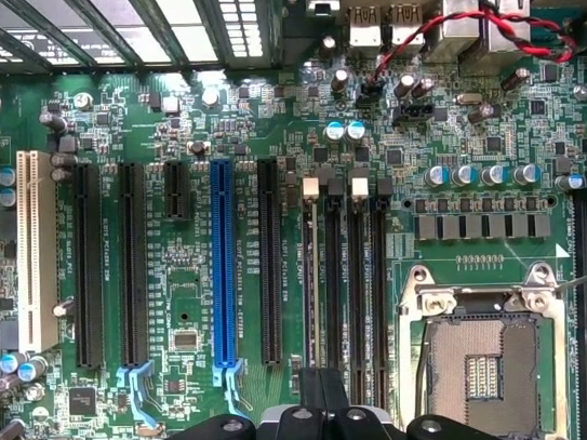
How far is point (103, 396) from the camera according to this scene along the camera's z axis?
0.191 metres

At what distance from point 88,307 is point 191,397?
61mm

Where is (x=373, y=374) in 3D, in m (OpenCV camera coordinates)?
(0.036, 0.070, 0.192)

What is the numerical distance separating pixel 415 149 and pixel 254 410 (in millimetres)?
140

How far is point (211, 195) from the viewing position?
7.34 inches

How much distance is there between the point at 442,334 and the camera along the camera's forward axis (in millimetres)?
193

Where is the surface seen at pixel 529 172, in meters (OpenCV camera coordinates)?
(0.104, -0.021, 0.188)

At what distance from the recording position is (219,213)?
0.184 metres

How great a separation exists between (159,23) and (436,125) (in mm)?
125

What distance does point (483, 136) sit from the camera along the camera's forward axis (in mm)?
196

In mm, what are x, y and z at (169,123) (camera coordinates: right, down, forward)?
(-57, -44, 194)

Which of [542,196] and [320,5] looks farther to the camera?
[542,196]

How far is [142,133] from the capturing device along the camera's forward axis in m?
0.194

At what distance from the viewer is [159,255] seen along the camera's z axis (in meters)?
0.193

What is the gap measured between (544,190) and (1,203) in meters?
0.248

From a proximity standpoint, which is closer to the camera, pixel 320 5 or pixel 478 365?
pixel 320 5

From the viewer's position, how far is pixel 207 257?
0.193m

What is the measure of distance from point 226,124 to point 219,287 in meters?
0.073

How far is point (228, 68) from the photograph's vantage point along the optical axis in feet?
0.635

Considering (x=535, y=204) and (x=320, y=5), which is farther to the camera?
(x=535, y=204)

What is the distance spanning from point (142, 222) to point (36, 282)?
50 millimetres
